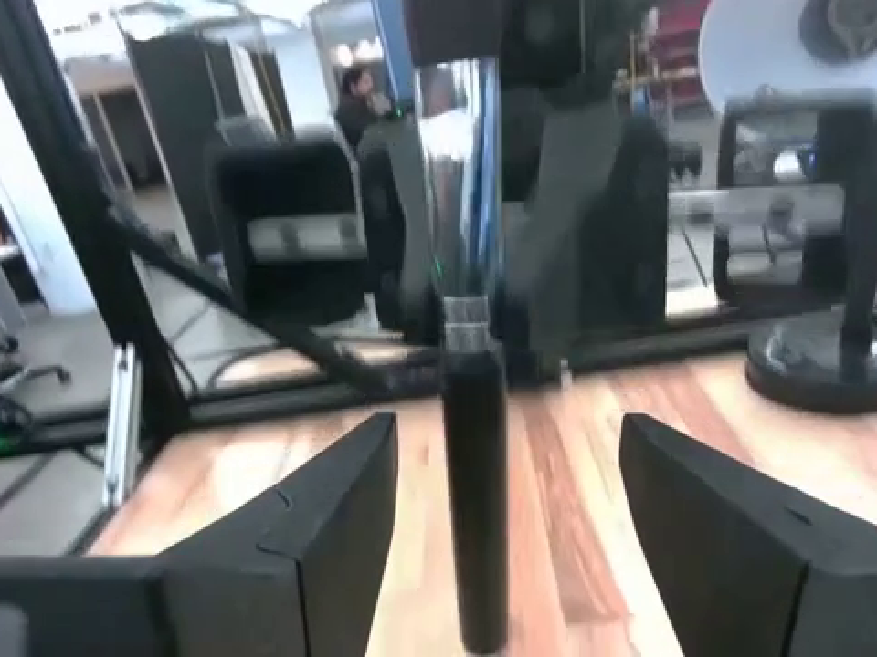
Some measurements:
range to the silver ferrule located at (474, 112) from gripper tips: 0.056 m
